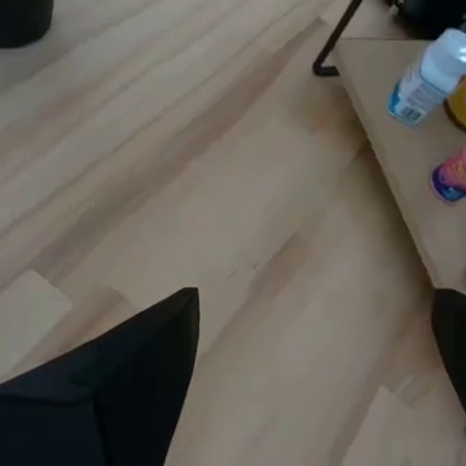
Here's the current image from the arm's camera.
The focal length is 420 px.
Would a gripper nudging the small white bottle seen at column 430, row 79 straight to the image's vertical midline push it left or right?
=> left
A hand reaching in from which edge of the photo is less likely to knock the small white bottle seen at column 430, row 79, left or right?
=> left
